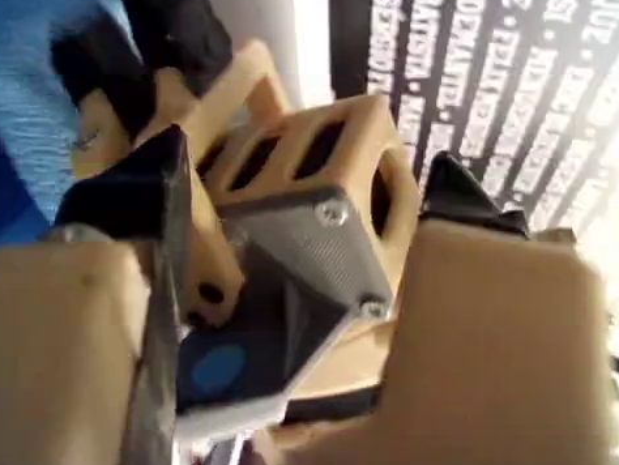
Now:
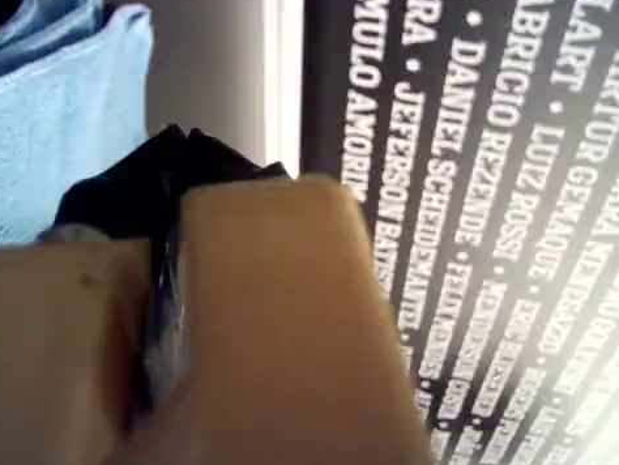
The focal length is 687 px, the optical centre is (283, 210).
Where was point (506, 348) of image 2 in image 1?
[552, 120]
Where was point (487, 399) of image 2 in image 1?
[530, 174]
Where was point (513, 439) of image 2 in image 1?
[555, 213]
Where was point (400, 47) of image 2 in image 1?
out of view
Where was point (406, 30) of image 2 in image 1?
out of view
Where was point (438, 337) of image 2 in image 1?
[480, 113]
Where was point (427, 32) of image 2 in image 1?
out of view
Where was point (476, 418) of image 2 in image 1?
[517, 194]
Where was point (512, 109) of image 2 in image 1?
out of view
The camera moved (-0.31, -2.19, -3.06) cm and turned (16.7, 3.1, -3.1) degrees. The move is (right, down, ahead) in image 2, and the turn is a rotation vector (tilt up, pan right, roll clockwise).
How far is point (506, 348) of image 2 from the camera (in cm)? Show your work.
In image 1: (552, 120)
Lens distortion: small
Corrected for the turn = (552, 120) rotated by (-16.7, -3.1, 3.1) degrees = (511, 335)
Shift in y = 335 - 348 = -13 px
Pixels from centre = 335 - 210 = 125 px
Depth = (focal length · move down - pixels from centre · move ahead) / shift = (687 · (-2.19) - 125 · (-3.06)) / (-13) = (-1504.53 - (-382.5)) / (-13) = -1122.03 / (-13) = 86.3 cm
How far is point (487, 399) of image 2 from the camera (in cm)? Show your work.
In image 1: (530, 174)
Lens distortion: small
Corrected for the turn = (530, 174) rotated by (-16.7, -3.1, 3.1) degrees = (491, 389)
Shift in y = 389 - 399 = -10 px
Pixels from centre = 389 - 210 = 179 px
Depth = (focal length · move down - pixels from centre · move ahead) / shift = (687 · (-2.19) - 179 · (-3.06)) / (-10) = (-1504.53 - (-547.74)) / (-10) = -956.79 / (-10) = 95.7 cm
